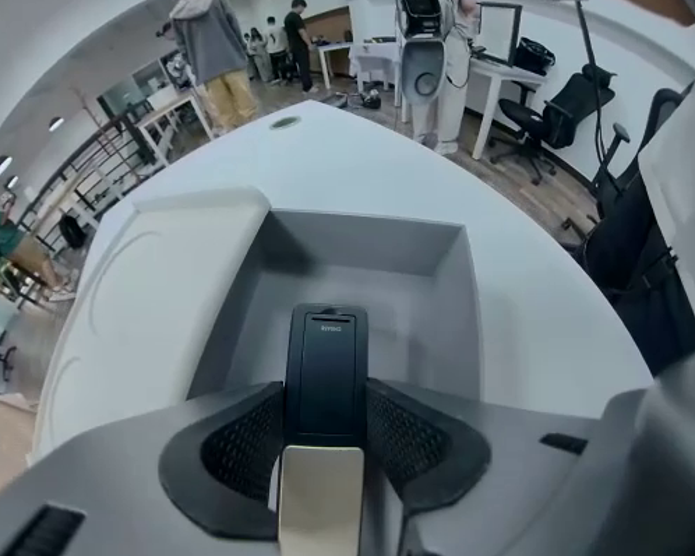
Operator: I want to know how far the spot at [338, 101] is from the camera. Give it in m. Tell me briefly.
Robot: About 2.162 meters.
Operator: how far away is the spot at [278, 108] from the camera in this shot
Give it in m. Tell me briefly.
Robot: I'd say 2.633 meters.
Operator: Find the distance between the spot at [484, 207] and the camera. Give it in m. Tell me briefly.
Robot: Roughly 0.192 meters from the viewpoint.
